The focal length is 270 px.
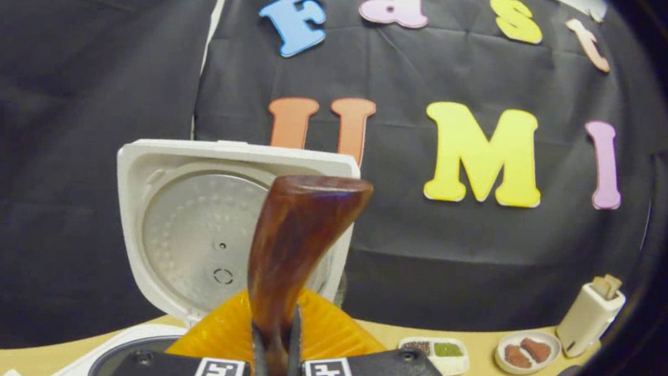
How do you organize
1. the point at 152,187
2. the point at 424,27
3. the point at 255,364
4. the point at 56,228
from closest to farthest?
the point at 255,364 → the point at 152,187 → the point at 56,228 → the point at 424,27

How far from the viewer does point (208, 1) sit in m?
0.747

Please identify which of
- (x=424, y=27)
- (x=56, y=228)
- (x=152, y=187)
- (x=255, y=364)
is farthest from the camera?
(x=424, y=27)

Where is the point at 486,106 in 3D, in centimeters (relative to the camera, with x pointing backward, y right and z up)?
(-70.1, 50.1, 27.7)

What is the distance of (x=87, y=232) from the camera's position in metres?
0.536

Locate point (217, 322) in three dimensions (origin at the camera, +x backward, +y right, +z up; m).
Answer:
(-0.094, -0.047, -0.068)

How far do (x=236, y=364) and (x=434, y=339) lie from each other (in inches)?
24.06

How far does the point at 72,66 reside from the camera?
1.443 feet

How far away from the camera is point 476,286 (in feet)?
2.049

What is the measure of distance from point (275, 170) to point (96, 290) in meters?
0.883

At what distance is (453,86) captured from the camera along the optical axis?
72.0cm

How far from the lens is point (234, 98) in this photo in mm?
802

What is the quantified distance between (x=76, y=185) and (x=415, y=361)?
91.5 centimetres

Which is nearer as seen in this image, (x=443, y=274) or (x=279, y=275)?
(x=279, y=275)

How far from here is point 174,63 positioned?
686 mm

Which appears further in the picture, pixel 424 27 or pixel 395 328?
pixel 424 27

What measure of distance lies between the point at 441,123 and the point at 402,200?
27.9 centimetres

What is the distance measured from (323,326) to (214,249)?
0.172 meters

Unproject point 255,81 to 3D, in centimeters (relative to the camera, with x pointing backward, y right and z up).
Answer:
(-80.1, -24.7, 40.5)

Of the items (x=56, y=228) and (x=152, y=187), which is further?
(x=56, y=228)

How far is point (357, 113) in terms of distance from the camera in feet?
2.476

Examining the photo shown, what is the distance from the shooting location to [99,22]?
46.8cm

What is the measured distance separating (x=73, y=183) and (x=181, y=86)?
0.526 meters
